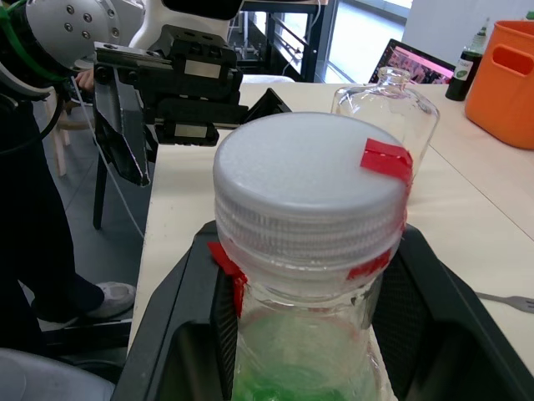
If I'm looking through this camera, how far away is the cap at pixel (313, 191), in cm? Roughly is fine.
Estimated at 6 cm.
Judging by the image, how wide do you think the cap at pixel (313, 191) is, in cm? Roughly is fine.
It's about 4 cm across.
